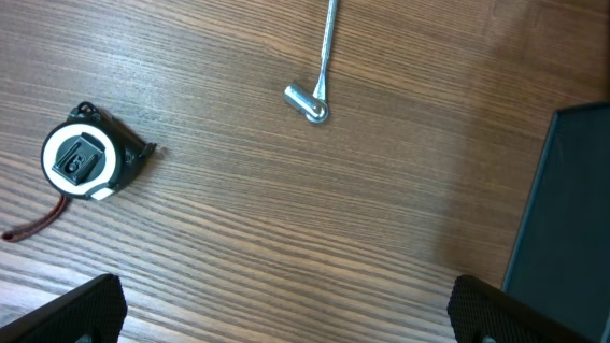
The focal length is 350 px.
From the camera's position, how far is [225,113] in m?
0.26

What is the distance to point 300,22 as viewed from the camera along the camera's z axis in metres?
0.26

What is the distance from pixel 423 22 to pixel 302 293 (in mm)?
229

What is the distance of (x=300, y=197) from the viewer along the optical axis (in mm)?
267

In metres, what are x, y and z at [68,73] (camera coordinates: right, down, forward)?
(-0.172, -0.071, 0.243)

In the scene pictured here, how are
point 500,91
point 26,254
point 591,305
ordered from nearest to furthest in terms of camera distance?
point 591,305, point 26,254, point 500,91

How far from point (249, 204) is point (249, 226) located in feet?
0.05

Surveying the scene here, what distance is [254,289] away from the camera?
26.7cm

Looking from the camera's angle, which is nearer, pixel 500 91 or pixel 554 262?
pixel 554 262

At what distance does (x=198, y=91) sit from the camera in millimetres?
254

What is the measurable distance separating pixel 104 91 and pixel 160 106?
0.136 feet

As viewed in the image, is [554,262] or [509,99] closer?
[554,262]

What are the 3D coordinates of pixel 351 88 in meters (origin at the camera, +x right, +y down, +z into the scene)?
(0.035, -0.063, 0.267)

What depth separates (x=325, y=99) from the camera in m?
0.26

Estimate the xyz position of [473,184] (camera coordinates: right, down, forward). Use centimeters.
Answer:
(13.4, 1.0, 28.2)

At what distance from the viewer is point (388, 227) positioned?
276mm

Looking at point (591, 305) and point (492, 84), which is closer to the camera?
point (591, 305)

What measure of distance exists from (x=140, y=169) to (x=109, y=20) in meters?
0.11

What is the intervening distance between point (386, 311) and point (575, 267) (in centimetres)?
12.9

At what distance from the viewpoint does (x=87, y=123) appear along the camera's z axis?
0.21 meters

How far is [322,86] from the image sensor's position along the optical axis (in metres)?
0.26

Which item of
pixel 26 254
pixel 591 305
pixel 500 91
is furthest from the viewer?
pixel 500 91

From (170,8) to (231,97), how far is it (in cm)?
7.9
